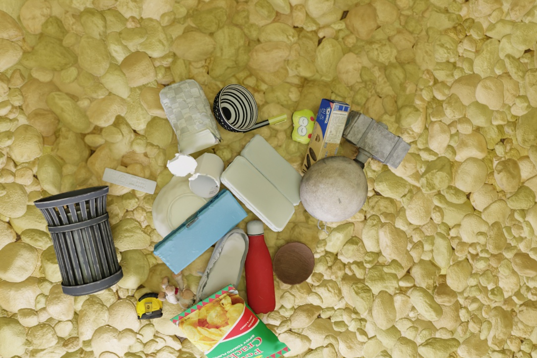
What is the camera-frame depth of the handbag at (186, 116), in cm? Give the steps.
Opposite edges: (177, 82), (202, 150)
Real size across the view ≈ 17.7 cm
Size in the image = √((202 - 177)² + (150 - 82)²) = 72 px
Focal length ≈ 460 px
Distance = focal length × real size / size in the image = 460 × 17.7 / 72 = 113.1 cm
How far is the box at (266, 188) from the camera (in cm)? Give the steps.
Opposite edges: (235, 157), (294, 212)
Real size across the view ≈ 20.4 cm
Size in the image = √((294 - 235)² + (212 - 157)²) = 81 px
Distance = focal length × real size / size in the image = 460 × 20.4 / 81 = 115.9 cm
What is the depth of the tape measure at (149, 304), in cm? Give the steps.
Opposite edges: (149, 292), (149, 319)
Real size across the view ≈ 6.9 cm
Size in the image = 319 - 292 = 27 px
Distance = focal length × real size / size in the image = 460 × 6.9 / 27 = 117.6 cm
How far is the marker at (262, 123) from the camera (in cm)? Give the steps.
Opposite edges: (243, 132), (287, 116)
Real size across the view ≈ 12.1 cm
Size in the image = √((287 - 243)² + (132 - 116)²) = 47 px
Distance = focal length × real size / size in the image = 460 × 12.1 / 47 = 118.4 cm
